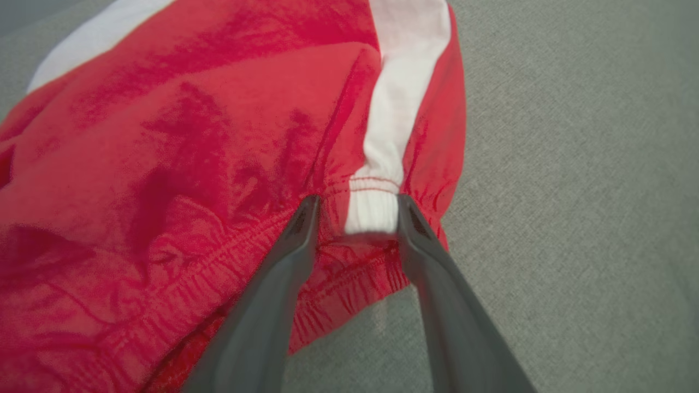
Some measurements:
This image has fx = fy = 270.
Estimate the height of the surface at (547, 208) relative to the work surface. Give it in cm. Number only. 0.0
